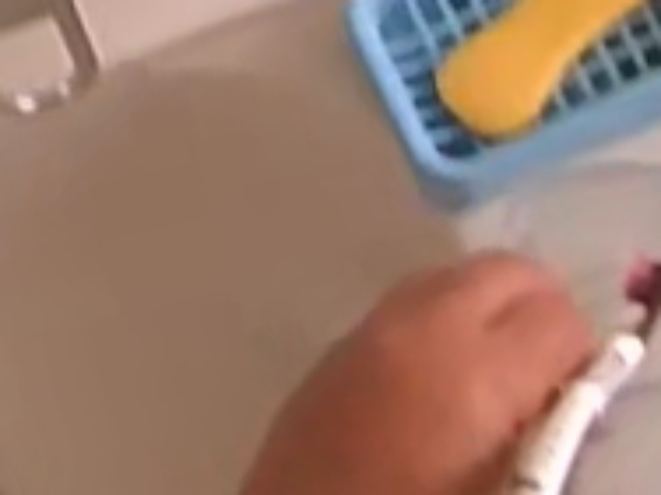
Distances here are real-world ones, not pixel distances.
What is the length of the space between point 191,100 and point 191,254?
0.208 feet

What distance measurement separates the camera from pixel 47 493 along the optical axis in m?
0.880

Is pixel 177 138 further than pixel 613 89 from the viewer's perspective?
Yes

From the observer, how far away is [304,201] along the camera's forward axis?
0.845 m

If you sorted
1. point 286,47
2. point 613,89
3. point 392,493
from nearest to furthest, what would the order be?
point 392,493
point 613,89
point 286,47

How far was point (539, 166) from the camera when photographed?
0.708m

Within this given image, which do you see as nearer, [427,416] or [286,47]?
[427,416]

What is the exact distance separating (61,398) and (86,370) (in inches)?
0.61

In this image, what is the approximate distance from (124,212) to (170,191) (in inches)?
0.82

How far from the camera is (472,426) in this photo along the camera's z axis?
0.558 meters

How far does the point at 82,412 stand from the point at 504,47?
0.850ft

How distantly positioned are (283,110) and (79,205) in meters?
0.093

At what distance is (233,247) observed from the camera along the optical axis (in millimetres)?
858

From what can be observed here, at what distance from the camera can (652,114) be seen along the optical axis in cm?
71.1

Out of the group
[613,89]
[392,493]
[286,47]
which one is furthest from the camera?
[286,47]

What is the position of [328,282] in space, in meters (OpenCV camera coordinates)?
(-0.001, 0.014, 0.848)

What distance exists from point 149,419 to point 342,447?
31.2cm

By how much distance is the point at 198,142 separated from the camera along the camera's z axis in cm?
84.9

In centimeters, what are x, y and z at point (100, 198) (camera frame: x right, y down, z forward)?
(-9.1, -1.9, 86.1)

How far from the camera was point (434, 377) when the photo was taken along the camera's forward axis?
567 mm

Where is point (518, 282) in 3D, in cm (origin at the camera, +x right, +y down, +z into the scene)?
(5.2, 1.0, 58.8)

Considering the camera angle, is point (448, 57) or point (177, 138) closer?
point (448, 57)

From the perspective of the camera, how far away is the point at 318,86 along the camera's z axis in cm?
82.5
